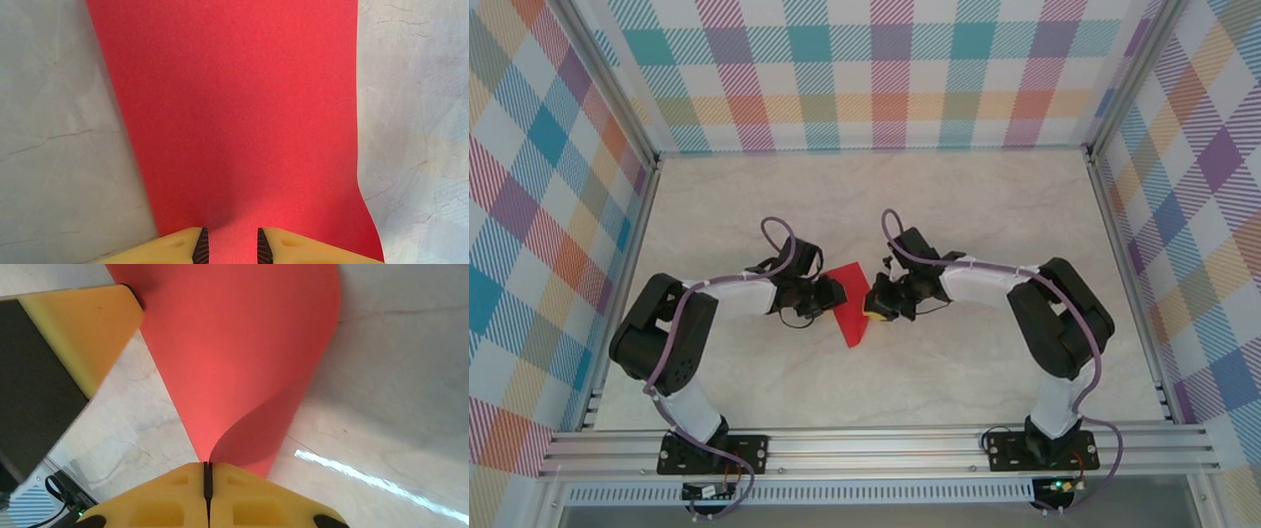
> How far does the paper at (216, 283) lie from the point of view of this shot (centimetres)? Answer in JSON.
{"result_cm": 10.6}
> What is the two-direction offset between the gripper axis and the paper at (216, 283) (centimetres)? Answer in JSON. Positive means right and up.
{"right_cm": 0.2, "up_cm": 4.8}
